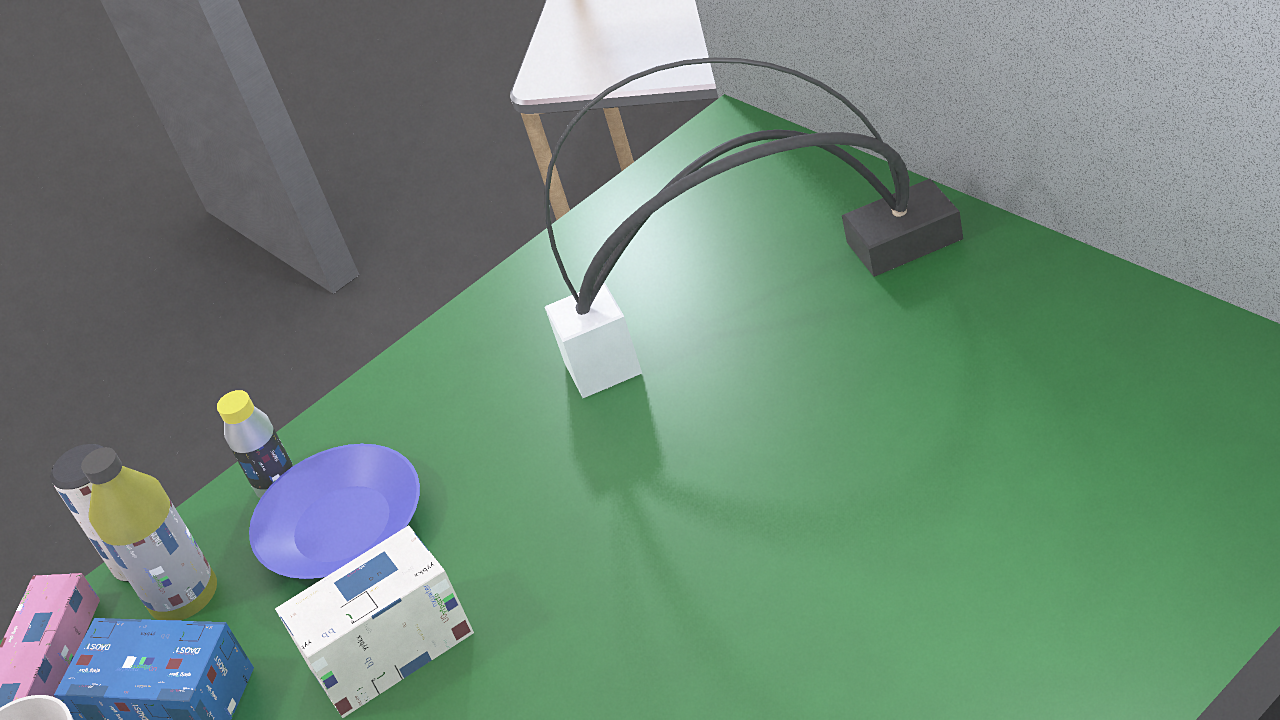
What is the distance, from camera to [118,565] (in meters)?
1.52

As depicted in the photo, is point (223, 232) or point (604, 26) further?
point (223, 232)

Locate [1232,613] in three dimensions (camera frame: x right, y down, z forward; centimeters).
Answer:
(44.0, 18.8, 130.8)

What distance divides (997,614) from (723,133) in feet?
2.36

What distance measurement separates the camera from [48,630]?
1525mm

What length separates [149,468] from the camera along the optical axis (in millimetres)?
3156

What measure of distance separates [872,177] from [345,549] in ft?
1.94

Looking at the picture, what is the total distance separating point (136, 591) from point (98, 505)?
105 mm

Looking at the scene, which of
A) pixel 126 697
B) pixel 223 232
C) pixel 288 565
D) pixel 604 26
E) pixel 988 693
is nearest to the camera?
pixel 988 693

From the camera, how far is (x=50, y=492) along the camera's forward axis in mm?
3171

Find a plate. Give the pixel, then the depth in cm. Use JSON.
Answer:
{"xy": [333, 509], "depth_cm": 160.5}

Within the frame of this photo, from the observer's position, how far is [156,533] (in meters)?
1.49

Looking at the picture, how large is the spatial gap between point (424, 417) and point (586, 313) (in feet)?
0.64

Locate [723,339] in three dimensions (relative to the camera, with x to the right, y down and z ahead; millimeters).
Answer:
(78, -19, 1657)

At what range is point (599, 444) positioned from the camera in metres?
1.59

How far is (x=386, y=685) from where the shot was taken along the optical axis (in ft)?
4.72

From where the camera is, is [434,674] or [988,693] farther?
[434,674]

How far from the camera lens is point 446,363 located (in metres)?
1.72
